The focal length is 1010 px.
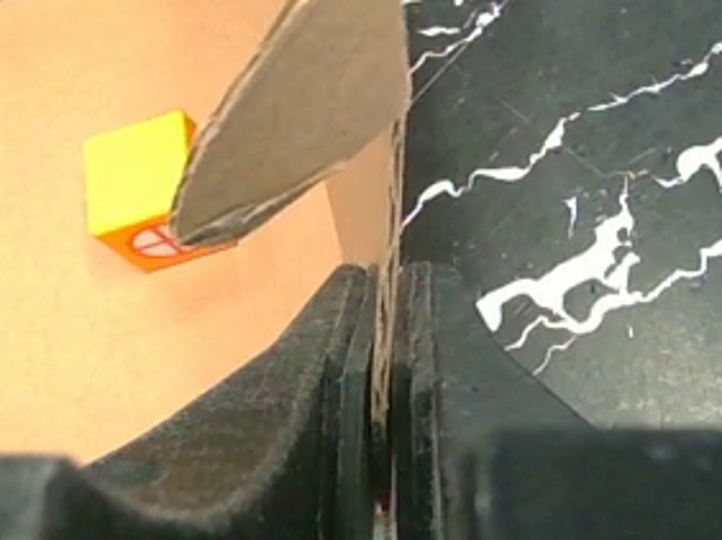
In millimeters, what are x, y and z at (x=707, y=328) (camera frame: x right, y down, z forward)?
(89, 15, 254)

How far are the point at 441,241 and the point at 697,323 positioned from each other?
0.071m

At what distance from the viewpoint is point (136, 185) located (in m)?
0.261

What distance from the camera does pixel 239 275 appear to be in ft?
0.915

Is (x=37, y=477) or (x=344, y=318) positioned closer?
(x=37, y=477)

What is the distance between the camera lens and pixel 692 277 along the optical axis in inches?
10.15

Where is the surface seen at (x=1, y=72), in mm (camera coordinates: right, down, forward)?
(-113, -63, 323)

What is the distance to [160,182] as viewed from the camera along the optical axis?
260 millimetres

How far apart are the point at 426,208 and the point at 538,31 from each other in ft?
0.204

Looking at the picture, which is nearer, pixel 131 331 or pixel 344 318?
pixel 344 318

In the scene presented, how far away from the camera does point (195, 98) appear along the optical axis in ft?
0.992

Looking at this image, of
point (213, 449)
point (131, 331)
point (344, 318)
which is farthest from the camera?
point (131, 331)

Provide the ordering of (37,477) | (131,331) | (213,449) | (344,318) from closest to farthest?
(37,477) → (213,449) → (344,318) → (131,331)

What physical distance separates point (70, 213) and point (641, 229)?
16.3cm

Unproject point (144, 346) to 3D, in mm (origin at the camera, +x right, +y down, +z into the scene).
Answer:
(-58, 20, 282)

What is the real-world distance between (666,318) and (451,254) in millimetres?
60

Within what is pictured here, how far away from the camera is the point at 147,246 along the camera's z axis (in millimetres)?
271

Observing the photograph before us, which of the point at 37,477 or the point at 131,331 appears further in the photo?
the point at 131,331

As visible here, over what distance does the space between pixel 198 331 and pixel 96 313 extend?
0.103ft

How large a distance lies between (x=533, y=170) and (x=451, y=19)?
0.055m

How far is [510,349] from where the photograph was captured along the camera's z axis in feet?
0.349

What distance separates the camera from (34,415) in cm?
28.4

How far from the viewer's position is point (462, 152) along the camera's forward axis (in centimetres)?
28.3
